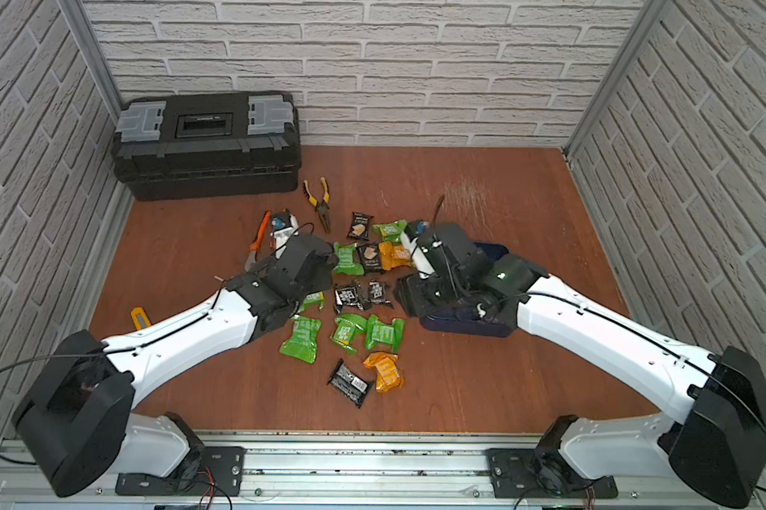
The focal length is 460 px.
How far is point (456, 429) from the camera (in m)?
0.804
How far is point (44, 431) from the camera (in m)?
0.435
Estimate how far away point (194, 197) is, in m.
1.129
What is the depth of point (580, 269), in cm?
100.8
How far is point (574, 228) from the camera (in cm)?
107.6
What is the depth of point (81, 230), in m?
1.024
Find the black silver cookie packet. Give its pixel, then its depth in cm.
(343, 297), 93.6 cm
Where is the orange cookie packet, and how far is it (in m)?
(386, 366), 0.855 m
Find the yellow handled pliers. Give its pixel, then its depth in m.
(327, 194), 1.116 m
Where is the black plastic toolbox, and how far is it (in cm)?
(194, 145), 99.4 cm
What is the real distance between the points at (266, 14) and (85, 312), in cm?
73.9
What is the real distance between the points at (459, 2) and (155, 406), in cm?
98.5
